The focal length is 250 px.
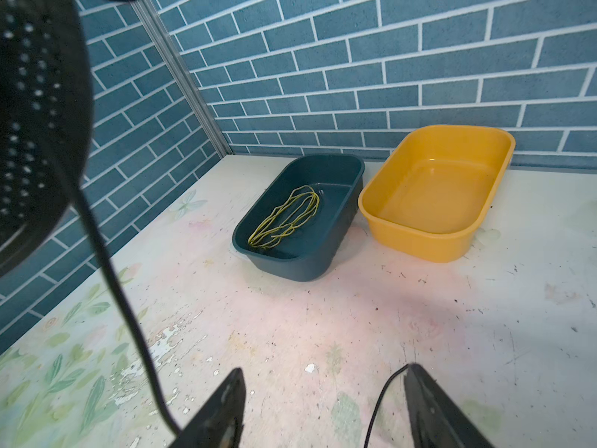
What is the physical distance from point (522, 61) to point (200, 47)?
2.184 feet

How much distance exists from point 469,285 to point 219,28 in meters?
0.679

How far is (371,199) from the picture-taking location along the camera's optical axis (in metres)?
0.392

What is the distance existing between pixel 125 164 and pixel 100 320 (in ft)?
1.202

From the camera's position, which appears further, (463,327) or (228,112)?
(228,112)

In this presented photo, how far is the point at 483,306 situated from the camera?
0.270 m

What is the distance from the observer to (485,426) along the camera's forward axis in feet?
0.666

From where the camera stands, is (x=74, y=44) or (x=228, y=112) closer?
(x=74, y=44)

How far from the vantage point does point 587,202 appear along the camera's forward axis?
30.8 centimetres

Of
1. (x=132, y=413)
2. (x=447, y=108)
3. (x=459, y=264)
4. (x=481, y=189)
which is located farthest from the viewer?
(x=447, y=108)

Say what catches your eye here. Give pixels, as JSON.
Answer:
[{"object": "cables", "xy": [111, 271]}]

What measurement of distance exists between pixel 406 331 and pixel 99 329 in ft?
1.687

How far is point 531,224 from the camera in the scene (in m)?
0.315

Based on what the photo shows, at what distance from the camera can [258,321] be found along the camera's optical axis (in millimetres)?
365

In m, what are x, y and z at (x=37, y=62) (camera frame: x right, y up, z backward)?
(-0.077, 0.045, -0.086)

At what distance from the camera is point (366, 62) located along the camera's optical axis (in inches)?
18.03

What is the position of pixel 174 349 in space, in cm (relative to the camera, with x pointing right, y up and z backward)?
(-18.0, -17.3, -38.3)

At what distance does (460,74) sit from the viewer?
1.267 feet
